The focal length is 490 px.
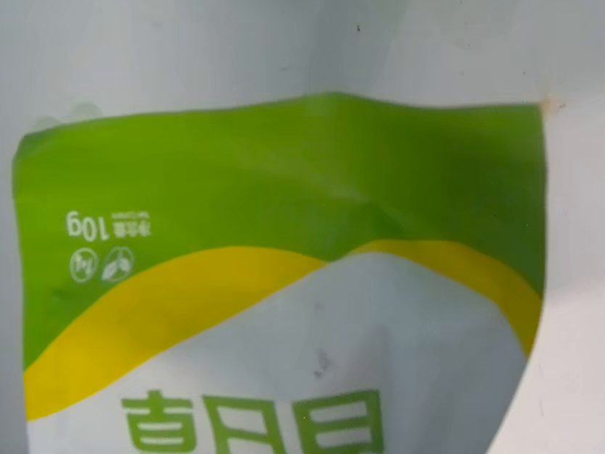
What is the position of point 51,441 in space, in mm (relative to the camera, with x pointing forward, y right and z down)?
(116, -55, 45)

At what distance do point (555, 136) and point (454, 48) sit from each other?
0.06 meters

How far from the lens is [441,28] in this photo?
212 millimetres

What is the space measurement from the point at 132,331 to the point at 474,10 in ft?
0.60

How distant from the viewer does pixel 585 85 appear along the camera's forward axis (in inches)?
7.80

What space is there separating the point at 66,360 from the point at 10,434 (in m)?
0.16

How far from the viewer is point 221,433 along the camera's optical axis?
0.337 feet

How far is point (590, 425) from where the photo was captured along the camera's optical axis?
0.19 metres

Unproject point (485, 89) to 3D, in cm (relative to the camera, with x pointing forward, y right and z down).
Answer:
(20.6, 8.1, -5.5)

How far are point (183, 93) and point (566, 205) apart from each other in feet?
0.57

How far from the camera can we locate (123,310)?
112 millimetres

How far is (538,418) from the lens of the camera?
0.632 feet

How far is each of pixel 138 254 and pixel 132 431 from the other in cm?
3.6

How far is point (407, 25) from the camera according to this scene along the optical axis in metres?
0.21

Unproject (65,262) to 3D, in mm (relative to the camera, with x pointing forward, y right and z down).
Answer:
(118, -51, 8)

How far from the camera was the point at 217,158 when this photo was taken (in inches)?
4.50

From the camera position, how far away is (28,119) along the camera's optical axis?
0.804 ft
